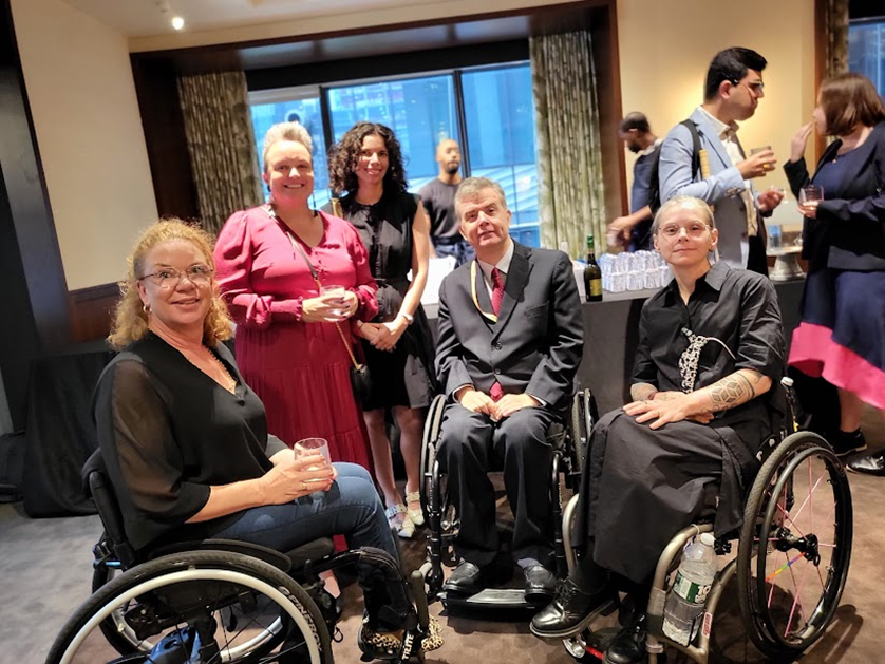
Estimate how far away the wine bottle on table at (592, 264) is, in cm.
296.7
